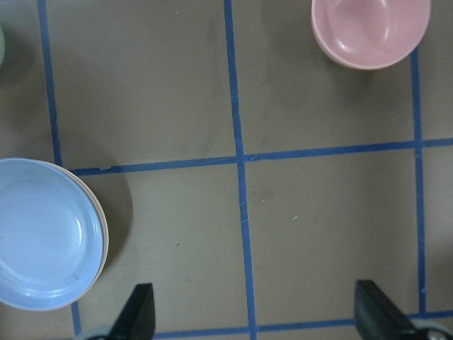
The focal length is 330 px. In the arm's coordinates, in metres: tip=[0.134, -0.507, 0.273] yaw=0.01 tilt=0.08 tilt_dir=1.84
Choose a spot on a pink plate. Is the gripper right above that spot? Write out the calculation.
Pink plate: at (365, 35)
Where the gripper would land: (242, 209)
Gap right in the image ≈ 0.162 m
Gap up in the image ≈ 0.226 m
Image right, in the arm's axes = (cos(yaw), sin(yaw)) = (cos(0.01), sin(0.01)) = (1.000, 0.010)
Image up, in the arm's axes = (-sin(yaw), cos(yaw)) = (-0.010, 1.000)
Move = gap right × image right + gap up × image up = 0.162 × (1.000, 0.010) + 0.226 × (-0.010, 1.000) = (0.160, 0.228) m
New position = tip + move = (0.134, -0.507) + (0.160, 0.228) = (0.294, -0.279) m
Length of the move = √(0.160² + 0.228²) = 0.279 m
Lined up (within 0.02 m)? 0.279 ≥ 0.02, so no
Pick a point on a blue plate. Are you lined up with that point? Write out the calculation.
Blue plate: at (51, 228)
Where the gripper would land: (242, 209)
Gap right in the image ≈ -0.262 m
Gap up in the image ≈ -0.020 m
Image right, in the arm's axes = (cos(yaw), sin(yaw)) = (cos(0.01), sin(0.01)) = (1.000, 0.010)
Image up, in the arm's axes = (-sin(yaw), cos(yaw)) = (-0.010, 1.000)
Move = gap right × image right + gap up × image up = -0.262 × (1.000, 0.010) + (-0.020) × (-0.010, 1.000) = (-0.262, -0.023) m
New position = tip + move = (0.134, -0.507) + (-0.262, -0.023) = (-0.128, -0.530) m
Length of the move = √((-0.262)² + (-0.023)²) = 0.263 m
Lined up (within 0.02 m)? 0.263 ≥ 0.02, so no
